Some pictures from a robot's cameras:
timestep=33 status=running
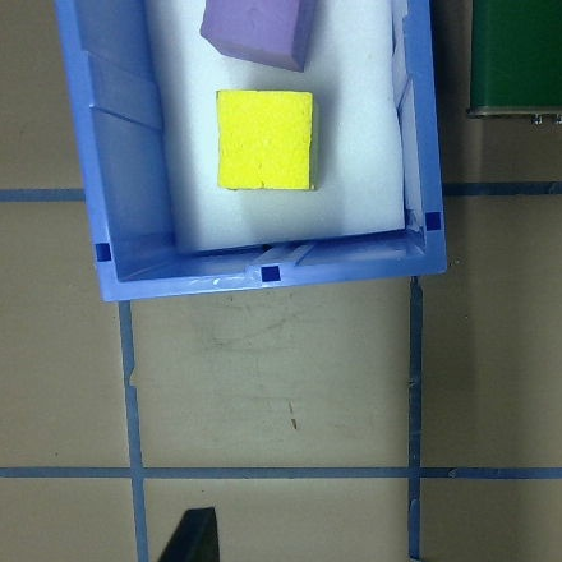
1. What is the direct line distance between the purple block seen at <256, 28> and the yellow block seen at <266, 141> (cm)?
Just about 7.4 cm.
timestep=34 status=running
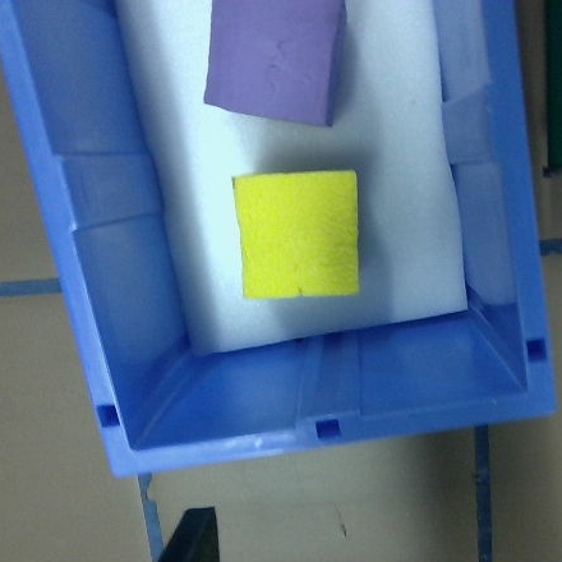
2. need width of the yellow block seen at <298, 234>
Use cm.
It measures about 6.1 cm.
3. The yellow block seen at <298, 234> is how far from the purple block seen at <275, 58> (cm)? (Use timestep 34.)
I'd say 9.0 cm.
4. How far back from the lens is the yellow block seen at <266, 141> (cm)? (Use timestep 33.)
Roughly 39.4 cm from the viewpoint.
